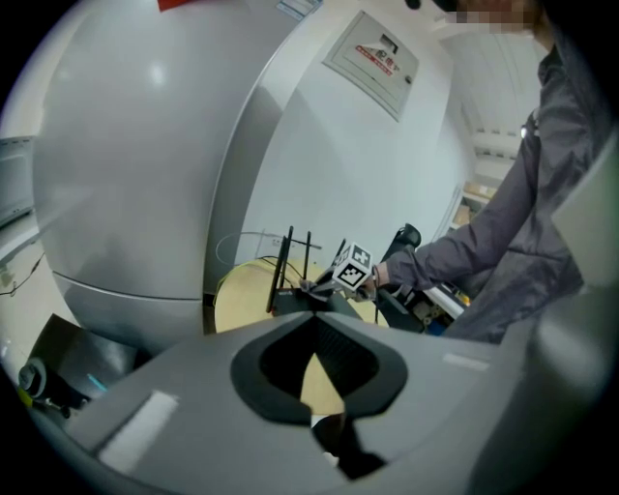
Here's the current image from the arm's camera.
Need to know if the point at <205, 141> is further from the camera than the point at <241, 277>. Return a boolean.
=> False
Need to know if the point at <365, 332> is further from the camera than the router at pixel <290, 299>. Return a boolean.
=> False
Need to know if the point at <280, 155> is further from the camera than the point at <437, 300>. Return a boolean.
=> False
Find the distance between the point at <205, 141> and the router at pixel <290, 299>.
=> approx 0.40 m
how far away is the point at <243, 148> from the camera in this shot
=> About 0.48 m.
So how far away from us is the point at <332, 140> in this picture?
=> 0.53 m or so.
